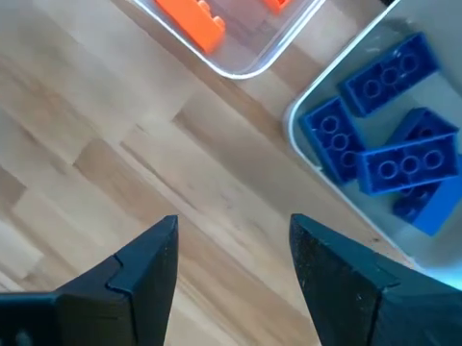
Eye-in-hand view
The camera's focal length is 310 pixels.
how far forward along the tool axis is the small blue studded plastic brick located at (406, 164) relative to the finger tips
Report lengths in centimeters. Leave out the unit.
12.4
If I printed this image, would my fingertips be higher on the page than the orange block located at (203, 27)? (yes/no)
no
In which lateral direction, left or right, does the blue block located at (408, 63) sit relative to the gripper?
right
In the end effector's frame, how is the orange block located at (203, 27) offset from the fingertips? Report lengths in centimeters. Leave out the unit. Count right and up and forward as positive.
-1.4, 7.6, 15.4
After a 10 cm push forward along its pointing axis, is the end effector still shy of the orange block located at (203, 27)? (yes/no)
yes
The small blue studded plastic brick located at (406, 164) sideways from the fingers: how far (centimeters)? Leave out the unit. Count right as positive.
13.7
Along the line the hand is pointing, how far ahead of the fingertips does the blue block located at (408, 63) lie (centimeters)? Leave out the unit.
16.2
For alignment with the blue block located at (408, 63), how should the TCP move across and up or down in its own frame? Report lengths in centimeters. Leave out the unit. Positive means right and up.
14.6, 5.2
